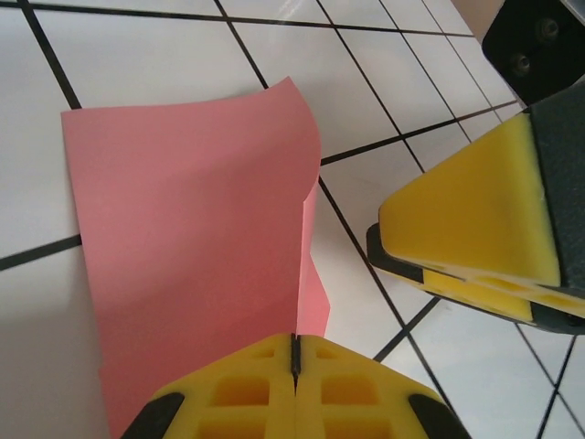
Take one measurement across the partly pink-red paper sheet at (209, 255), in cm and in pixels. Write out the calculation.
Actual size ≈ 9.2 cm
Endpoints: (89, 274), (309, 240)
Size in pixels = √((309 - 89)² + (274 - 240)²) = 223 px
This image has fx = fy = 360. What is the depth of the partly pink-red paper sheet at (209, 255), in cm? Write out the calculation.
Depth = focal length × actual size / size in pixels = 360 × 9.2 / 223 = 14.9 cm
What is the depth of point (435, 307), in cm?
20.7
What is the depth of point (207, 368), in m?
0.074
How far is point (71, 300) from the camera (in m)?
0.113
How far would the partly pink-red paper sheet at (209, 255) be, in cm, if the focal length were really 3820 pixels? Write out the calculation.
Depth = focal length × actual size / size in pixels = 3820 × 9.2 / 223 = 157.6 cm
